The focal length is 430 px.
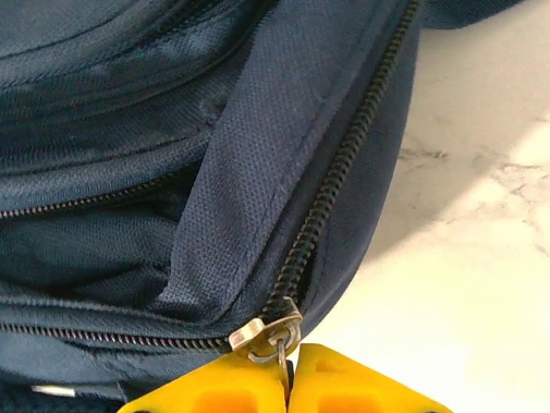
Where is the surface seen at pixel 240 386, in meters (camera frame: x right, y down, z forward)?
(-0.006, 0.030, 0.073)

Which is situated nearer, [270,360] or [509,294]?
[270,360]

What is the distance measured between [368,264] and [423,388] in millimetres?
48

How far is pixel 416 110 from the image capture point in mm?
170

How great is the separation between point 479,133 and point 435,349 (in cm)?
8.2

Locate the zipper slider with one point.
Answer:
(267, 329)

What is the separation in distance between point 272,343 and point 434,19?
146 mm

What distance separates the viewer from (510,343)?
144 mm

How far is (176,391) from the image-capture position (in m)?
0.07

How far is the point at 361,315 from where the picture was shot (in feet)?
0.53

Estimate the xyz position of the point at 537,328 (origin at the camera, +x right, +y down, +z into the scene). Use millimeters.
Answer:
(89, 42, 142)

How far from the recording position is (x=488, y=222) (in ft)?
0.50

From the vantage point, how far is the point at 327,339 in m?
0.16

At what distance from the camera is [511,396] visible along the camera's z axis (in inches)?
5.54

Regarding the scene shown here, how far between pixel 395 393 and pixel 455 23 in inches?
5.97

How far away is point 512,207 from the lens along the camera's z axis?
15.2 centimetres

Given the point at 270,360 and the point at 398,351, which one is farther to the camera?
the point at 398,351

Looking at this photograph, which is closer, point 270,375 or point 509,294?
point 270,375
